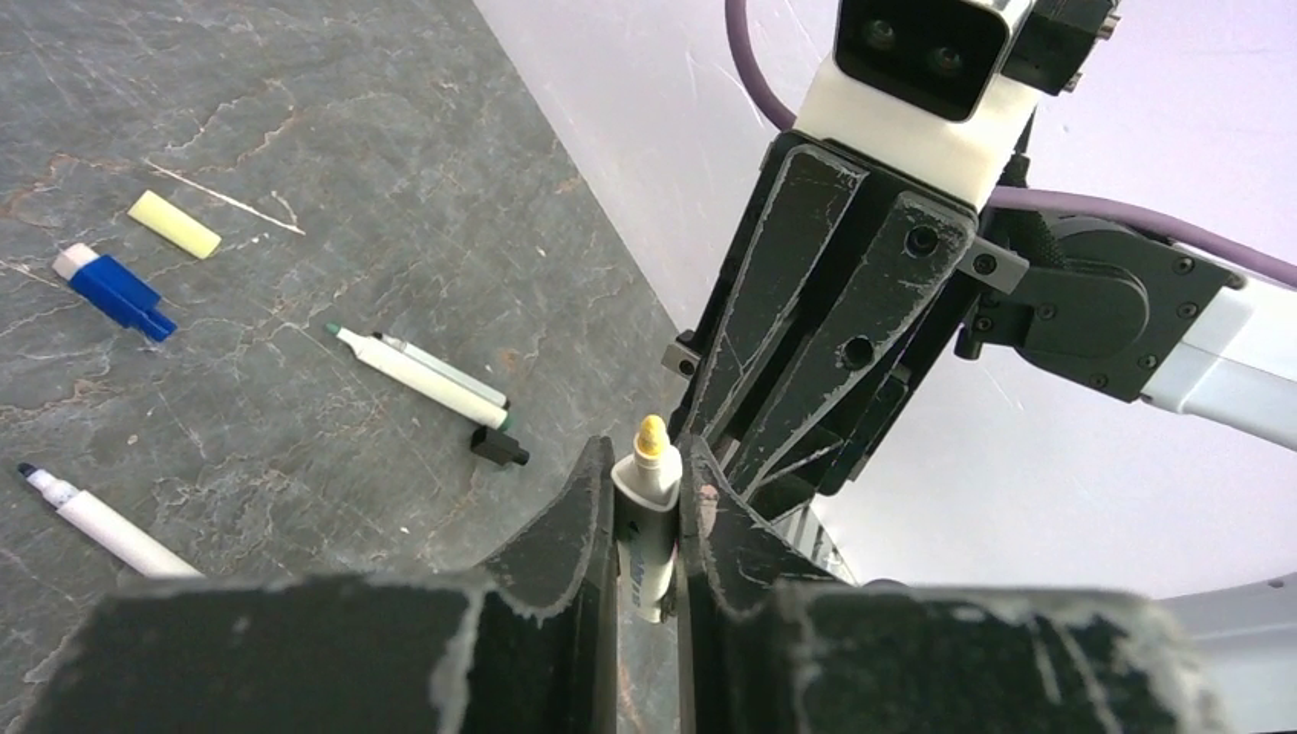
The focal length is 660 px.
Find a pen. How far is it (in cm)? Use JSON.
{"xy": [425, 381], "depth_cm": 33.8}
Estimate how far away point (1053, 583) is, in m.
0.644
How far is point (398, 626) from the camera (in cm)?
3.3
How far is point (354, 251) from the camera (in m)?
0.350
